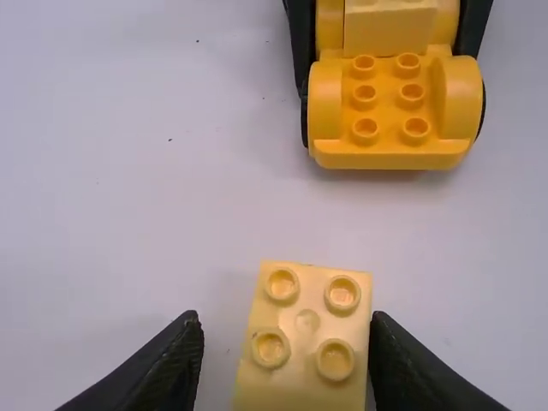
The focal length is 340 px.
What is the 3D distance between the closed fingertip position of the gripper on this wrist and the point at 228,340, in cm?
2.3

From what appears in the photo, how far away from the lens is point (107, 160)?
15.1cm

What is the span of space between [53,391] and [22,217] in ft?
0.25

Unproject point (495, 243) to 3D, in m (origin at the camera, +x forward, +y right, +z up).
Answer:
(0.112, 0.073, -0.012)

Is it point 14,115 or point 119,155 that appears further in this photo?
point 14,115

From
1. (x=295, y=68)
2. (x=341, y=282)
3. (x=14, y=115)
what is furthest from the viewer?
(x=14, y=115)

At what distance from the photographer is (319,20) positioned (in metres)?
0.13

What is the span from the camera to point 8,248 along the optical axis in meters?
0.14

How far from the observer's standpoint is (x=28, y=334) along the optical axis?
116 millimetres

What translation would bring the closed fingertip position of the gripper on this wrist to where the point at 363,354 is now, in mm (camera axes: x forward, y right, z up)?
(-14, 19, -1)

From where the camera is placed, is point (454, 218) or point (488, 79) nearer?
point (454, 218)

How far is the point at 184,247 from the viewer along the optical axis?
0.13m

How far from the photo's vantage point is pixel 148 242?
128 mm

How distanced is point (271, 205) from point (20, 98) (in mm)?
159

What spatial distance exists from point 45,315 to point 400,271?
0.13m

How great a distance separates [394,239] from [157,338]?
0.269ft

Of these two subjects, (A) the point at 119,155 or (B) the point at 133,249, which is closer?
(B) the point at 133,249

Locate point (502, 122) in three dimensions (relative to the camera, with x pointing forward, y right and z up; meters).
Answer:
(0.135, 0.090, 0.035)

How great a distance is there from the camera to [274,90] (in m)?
0.16

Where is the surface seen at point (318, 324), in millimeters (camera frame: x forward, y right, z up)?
(85, 10, -30)

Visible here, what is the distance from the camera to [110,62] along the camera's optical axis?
7.33 inches

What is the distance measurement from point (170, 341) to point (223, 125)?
10.5 centimetres

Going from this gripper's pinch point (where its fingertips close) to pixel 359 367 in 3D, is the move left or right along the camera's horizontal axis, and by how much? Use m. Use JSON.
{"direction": "right", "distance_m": 0.018}

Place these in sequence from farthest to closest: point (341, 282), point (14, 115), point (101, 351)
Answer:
point (14, 115) → point (101, 351) → point (341, 282)

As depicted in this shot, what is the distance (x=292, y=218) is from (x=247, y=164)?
0.106 ft

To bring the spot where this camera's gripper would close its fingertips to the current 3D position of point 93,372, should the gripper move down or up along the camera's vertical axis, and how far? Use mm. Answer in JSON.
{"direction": "down", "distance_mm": 19}

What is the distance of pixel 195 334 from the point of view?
8.9cm
